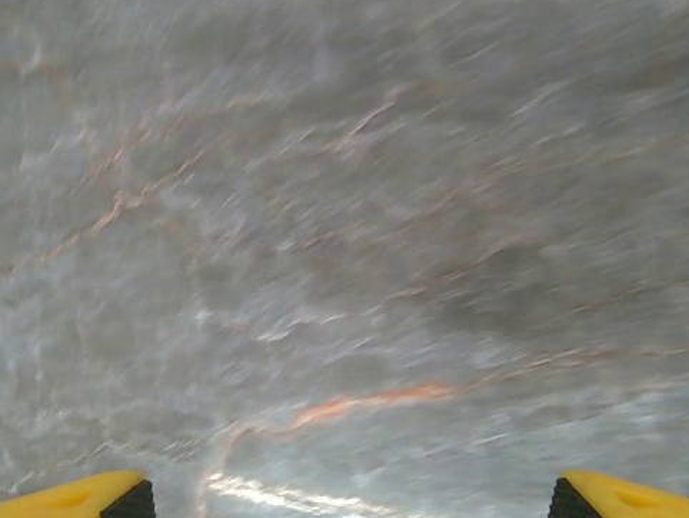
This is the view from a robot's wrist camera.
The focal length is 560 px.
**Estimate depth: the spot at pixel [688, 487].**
Around 157 millimeters.

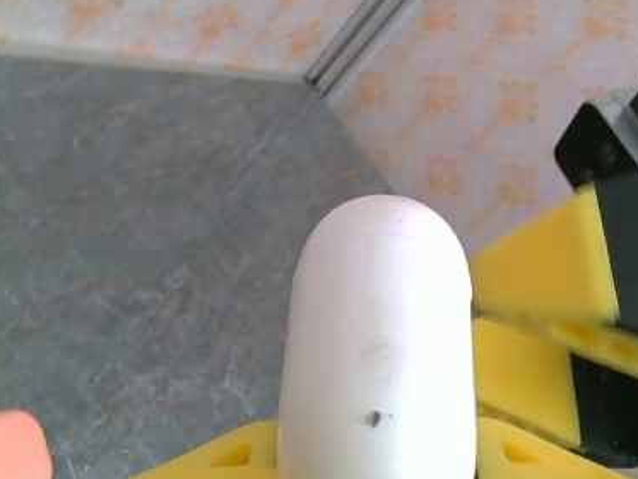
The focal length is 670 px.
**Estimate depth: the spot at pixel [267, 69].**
Around 792 millimeters.

